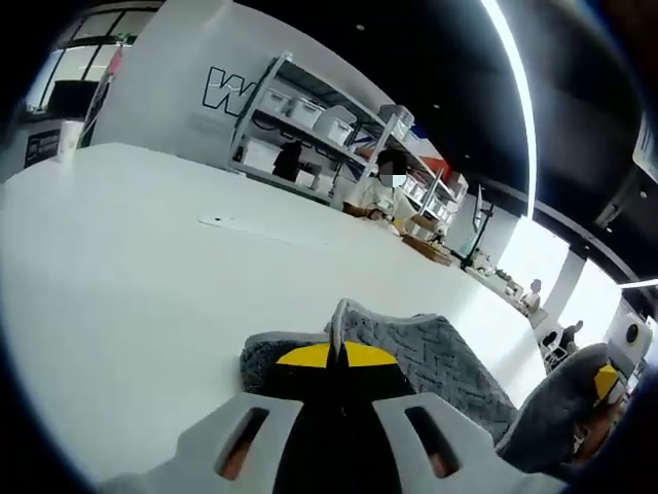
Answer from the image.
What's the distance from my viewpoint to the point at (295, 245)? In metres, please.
The point at (295, 245) sits about 0.285 metres away.
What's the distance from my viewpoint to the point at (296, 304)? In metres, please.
The point at (296, 304) sits about 0.175 metres away.
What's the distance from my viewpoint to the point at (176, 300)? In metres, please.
The point at (176, 300) sits about 0.120 metres away.
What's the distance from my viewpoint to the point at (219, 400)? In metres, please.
The point at (219, 400) sits about 0.075 metres away.
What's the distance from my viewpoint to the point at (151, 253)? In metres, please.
The point at (151, 253) sits about 0.146 metres away.
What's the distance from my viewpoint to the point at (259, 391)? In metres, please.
The point at (259, 391) sits about 0.061 metres away.
